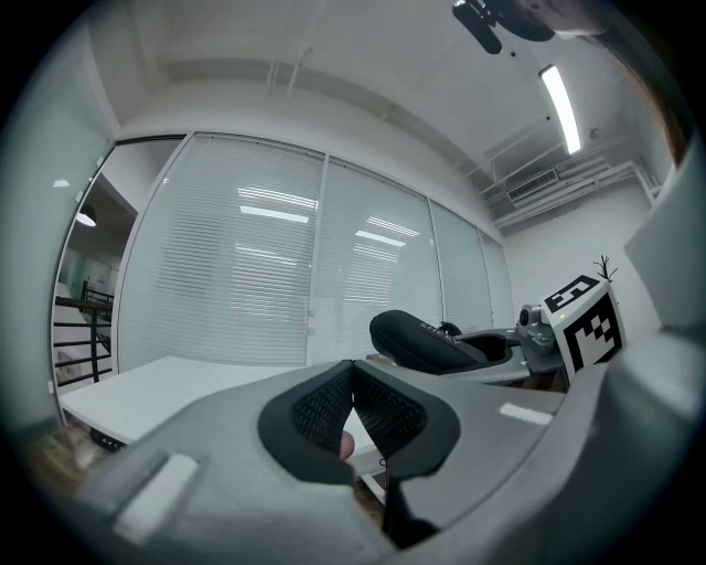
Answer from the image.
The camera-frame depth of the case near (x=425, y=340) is 0.16 m.
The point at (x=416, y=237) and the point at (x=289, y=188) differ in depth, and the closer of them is the point at (x=289, y=188).
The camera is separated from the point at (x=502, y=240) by 2.59 m.
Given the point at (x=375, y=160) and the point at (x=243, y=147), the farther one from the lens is the point at (x=375, y=160).
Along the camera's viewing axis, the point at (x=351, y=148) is 1.30 m out.
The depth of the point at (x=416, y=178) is 1.63 m.
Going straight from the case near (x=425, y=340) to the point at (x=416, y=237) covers 1.37 m.
